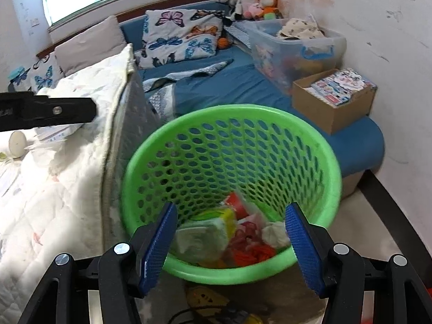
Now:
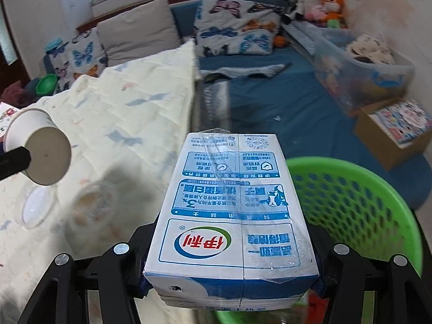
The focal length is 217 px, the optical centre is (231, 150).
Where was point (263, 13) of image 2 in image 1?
[205, 19]
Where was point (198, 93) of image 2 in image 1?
[130, 81]
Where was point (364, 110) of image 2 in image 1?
[297, 84]
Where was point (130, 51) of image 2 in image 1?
hidden
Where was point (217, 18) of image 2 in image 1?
[163, 29]
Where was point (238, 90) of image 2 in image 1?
[182, 89]
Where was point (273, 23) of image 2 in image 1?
[215, 27]
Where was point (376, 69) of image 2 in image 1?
[303, 44]
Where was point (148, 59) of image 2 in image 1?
[95, 65]
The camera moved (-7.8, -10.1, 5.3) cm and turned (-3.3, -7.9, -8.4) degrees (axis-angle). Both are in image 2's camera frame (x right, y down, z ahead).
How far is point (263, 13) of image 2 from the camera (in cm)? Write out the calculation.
Match in image 1: (205, 19)
Lens distortion: too large to triangulate
Estimated depth: about 124.4 cm
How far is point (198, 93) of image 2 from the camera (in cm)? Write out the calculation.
Match in image 1: (130, 81)
Lens distortion: too large to triangulate
Estimated depth: about 39.9 cm
